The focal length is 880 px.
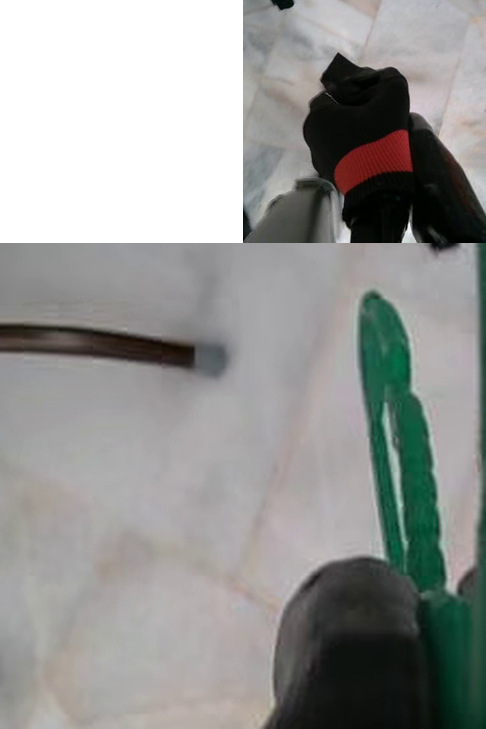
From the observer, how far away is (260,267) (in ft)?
2.281

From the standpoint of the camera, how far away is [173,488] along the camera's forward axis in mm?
700

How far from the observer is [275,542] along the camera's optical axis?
670 mm

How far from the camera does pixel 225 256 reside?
0.705 meters

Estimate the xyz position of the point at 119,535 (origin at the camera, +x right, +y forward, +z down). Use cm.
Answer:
(-9.5, 71.2, 4.0)

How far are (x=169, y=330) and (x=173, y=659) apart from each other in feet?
0.841

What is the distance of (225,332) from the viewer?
2.291ft

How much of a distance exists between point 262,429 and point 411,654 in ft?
2.022

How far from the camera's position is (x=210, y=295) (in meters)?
0.706

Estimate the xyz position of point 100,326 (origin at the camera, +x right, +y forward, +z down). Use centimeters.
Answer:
(-11.1, 73.4, -12.7)

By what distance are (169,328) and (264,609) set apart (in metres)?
0.233

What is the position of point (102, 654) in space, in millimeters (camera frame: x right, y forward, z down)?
(-109, 708, 133)

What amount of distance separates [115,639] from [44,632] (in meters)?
0.062

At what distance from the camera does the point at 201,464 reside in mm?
694

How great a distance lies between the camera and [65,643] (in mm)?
719

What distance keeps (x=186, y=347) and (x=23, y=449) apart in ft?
0.537

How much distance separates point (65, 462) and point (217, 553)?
147mm

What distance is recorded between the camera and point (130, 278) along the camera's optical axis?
2.397ft
